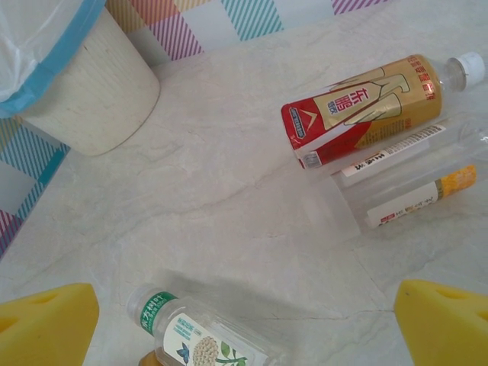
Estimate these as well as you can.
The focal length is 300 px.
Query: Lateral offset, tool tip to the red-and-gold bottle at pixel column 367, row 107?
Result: Right by 0.113 m
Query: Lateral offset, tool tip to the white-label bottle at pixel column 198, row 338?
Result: Left by 0.034 m
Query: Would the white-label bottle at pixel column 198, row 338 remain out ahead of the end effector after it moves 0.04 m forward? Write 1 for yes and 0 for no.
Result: 1
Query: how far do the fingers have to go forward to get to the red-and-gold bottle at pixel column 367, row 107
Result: 0.208 m
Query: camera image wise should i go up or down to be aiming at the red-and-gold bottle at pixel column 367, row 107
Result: Up
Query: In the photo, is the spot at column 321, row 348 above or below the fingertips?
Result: Below
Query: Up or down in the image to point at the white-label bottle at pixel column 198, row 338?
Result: Down
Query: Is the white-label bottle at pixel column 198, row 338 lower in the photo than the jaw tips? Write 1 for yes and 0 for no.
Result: 1
